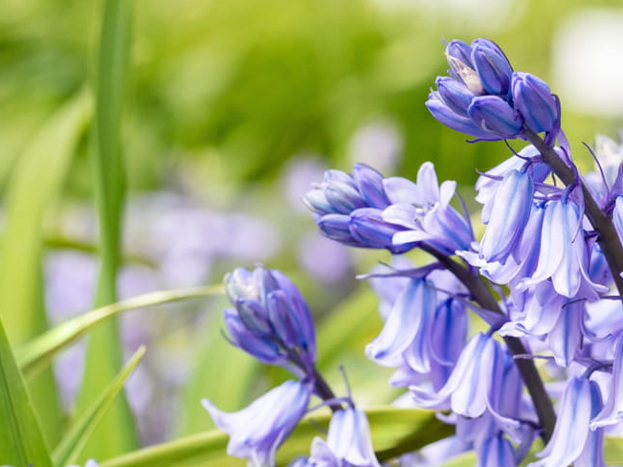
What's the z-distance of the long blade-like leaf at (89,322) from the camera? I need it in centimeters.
about 31.5 cm

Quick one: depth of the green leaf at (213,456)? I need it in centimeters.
about 29.0 cm

